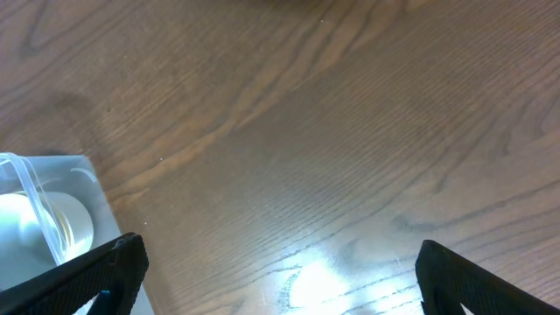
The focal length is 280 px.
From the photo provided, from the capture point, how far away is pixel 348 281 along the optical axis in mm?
328

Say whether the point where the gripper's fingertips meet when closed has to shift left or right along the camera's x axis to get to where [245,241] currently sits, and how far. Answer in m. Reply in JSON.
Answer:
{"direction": "left", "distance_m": 0.039}

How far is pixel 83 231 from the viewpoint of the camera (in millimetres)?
320

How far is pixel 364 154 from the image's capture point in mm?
312

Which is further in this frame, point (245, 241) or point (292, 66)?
point (245, 241)

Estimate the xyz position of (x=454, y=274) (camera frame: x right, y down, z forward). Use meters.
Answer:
(0.046, 0.031, 0.074)

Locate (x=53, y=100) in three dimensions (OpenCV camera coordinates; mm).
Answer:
(-297, -75, 373)

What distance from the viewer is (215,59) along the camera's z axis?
33.0 cm

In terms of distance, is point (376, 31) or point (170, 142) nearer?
point (376, 31)

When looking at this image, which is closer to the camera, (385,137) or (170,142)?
(385,137)

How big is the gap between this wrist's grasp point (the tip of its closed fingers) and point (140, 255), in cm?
4.8

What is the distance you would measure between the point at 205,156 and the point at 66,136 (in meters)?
0.20

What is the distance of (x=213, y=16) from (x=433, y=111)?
265 millimetres

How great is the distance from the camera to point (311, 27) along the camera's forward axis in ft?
1.01

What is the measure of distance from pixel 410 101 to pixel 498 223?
0.16 m

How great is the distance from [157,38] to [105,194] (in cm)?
21.1

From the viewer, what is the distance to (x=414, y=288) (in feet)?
1.04

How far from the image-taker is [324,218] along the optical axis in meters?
0.33

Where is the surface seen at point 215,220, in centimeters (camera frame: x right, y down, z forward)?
(-7.6, 7.8, 34.9)

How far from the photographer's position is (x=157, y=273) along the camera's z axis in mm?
371

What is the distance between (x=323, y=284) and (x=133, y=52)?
0.36 meters

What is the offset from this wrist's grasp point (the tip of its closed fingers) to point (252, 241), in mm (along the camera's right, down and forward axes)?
(-30, 69, 249)

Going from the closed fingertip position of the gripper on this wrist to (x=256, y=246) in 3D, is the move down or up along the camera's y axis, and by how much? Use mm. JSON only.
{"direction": "down", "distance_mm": 74}

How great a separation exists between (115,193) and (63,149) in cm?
9.5

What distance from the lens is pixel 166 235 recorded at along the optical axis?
0.36 m
